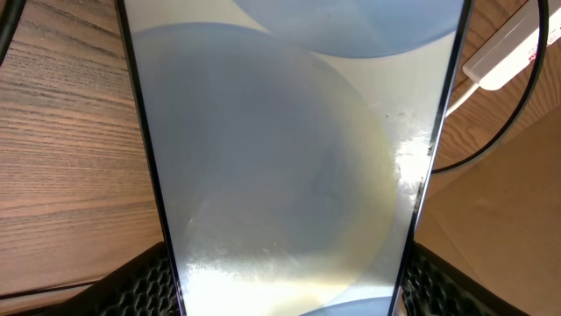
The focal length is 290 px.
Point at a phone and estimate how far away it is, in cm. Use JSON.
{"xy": [291, 89], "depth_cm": 6.8}
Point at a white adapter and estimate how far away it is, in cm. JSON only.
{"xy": [505, 53], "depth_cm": 25.0}
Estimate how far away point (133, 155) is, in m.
0.190
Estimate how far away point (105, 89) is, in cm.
14.6
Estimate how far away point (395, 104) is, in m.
0.071
